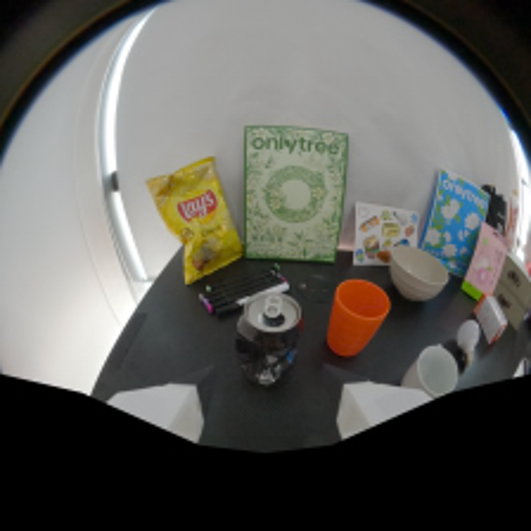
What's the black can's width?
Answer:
0.059 m
